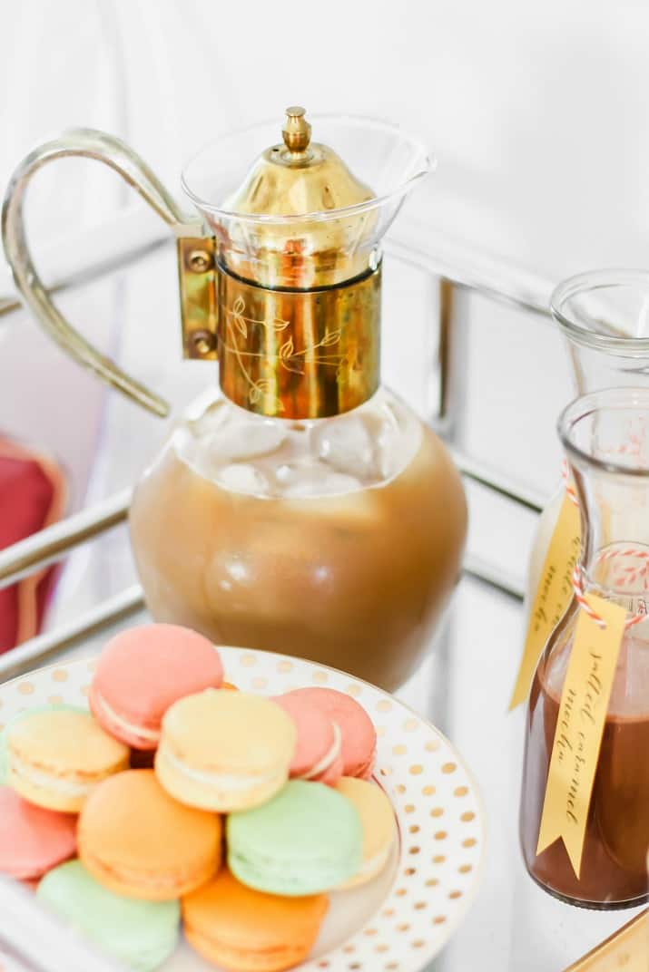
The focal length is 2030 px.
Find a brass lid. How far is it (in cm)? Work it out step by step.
Location: (300, 199)
Endpoints: (295, 287), (302, 109)
Size in the image = √((302 − 295)² + (287 − 109)²) = 178 px
Actual size ≈ 6.4 cm
Depth = focal length × actual size / size in the image = 2030 × 6.4 / 178 = 73.0 cm
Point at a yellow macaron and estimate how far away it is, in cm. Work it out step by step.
Location: (225, 751)
Endpoints: (156, 760), (295, 740)
Size in the image = √((295 − 156)² + (760 − 740)²) = 140 px
Actual size ≈ 4.3 cm
Depth = focal length × actual size / size in the image = 2030 × 4.3 / 140 = 62.4 cm
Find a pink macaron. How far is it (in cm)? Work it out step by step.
Location: (150, 679)
Endpoints: (98, 721), (202, 636)
Size in the image = √((202 − 98)² + (721 − 636)²) = 134 px
Actual size ≈ 4.4 cm
Depth = focal length × actual size / size in the image = 2030 × 4.4 / 134 = 66.7 cm
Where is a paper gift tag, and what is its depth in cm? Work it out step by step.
Location: (581, 726)
Endpoints: (575, 874), (603, 597)
Size in the image = √((603 − 575)² + (874 − 597)²) = 278 px
Actual size ≈ 9.2 cm
Depth = focal length × actual size / size in the image = 2030 × 9.2 / 278 = 67.2 cm
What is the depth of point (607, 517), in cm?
65.7
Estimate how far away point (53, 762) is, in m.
0.64
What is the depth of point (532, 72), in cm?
94.9
